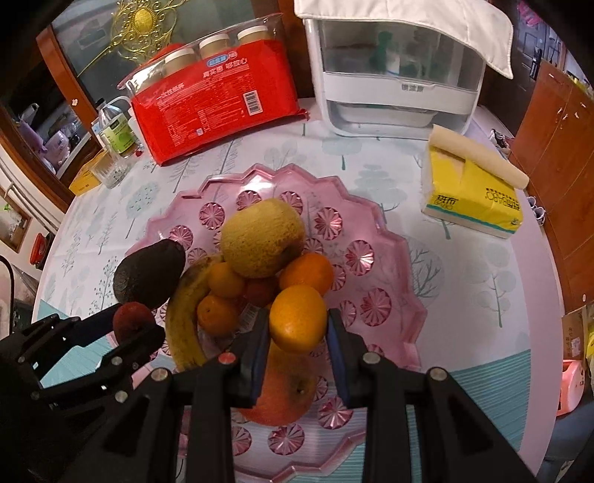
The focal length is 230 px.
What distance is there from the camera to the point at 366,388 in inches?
2.58

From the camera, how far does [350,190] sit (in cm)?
27.0

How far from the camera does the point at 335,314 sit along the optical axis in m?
0.11

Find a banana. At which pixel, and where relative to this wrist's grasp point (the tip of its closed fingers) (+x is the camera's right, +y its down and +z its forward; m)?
(182, 316), offset (-0.106, 0.019, 0.052)

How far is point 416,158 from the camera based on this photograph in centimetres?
28.2

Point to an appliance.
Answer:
[397, 74]

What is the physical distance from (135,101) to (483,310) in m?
0.59

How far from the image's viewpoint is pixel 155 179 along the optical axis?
0.36 m

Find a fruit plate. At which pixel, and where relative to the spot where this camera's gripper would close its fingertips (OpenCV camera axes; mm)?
[394,260], offset (69, -33, 27)

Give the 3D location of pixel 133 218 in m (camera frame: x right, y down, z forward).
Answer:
(-0.290, -0.066, 0.320)

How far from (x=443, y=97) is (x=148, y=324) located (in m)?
0.40

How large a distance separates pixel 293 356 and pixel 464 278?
7.89 inches

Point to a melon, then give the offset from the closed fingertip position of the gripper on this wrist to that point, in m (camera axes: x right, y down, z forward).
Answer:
(262,242), offset (-0.027, -0.046, 0.031)

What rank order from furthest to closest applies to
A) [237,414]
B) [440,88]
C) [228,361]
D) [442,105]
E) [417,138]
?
[417,138] → [442,105] → [440,88] → [237,414] → [228,361]

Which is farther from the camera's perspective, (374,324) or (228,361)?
(374,324)

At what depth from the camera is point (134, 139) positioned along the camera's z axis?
420 millimetres

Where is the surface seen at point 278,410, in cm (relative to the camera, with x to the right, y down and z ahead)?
(-1.2, 9.6, 11.6)

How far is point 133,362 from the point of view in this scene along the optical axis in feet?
0.31

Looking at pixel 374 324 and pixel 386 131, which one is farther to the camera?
pixel 386 131

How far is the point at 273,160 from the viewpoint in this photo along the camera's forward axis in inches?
12.44

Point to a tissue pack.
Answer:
[472, 201]

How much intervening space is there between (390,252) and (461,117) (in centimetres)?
29.9

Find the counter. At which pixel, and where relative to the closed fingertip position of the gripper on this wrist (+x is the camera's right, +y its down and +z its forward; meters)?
[464,297], offset (0.175, 0.008, 0.061)
